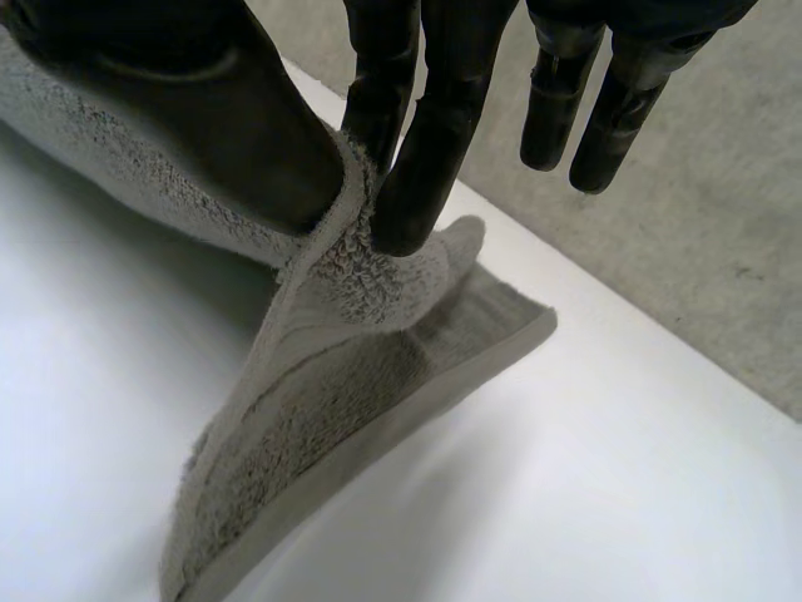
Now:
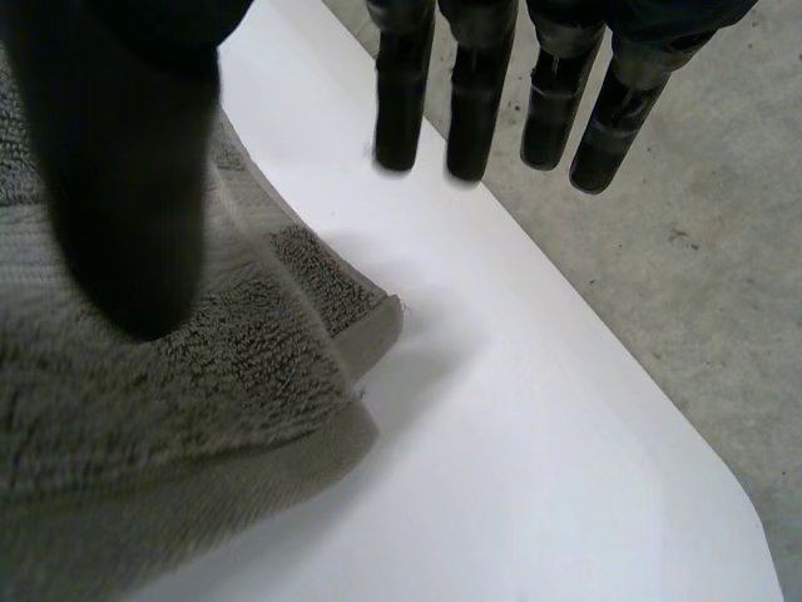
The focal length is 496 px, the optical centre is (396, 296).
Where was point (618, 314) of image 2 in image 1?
[707, 341]
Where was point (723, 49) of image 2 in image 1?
[742, 126]
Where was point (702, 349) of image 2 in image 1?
[789, 359]
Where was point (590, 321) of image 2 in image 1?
[685, 353]
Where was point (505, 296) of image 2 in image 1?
[614, 352]
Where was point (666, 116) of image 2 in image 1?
[708, 182]
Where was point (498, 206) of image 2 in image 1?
[585, 274]
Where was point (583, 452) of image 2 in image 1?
[705, 462]
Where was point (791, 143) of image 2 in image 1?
out of view
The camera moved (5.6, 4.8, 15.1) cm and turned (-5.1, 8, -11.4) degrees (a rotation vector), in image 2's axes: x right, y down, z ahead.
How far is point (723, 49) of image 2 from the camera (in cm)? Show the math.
Match in image 1: (742, 126)
Lens distortion: small
Corrected for the turn = (742, 126) rotated by (5.1, -8, 11.4) degrees = (684, 154)
Shift in y = 154 - 49 = 105 px
Pixels from centre = 154 - 296 = -142 px
Depth = (focal length × move down - pixels from centre × move ahead) / shift = (496 × 4.8 - (-142) × 15.1) / 105 = (2380.8 - (-2144.2)) / 105 = 4525 / 105 = 43.1 cm
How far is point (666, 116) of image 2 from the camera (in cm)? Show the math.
Match in image 1: (708, 182)
Lens distortion: small
Corrected for the turn = (708, 182) rotated by (5.1, -8, 11.4) degrees = (643, 200)
Shift in y = 200 - 116 = 84 px
Pixels from centre = 200 - 296 = -96 px
Depth = (focal length × move down - pixels from centre × move ahead) / shift = (496 × 4.8 - (-96) × 15.1) / 84 = (2380.8 - (-1449.6)) / 84 = 3830.4 / 84 = 45.6 cm
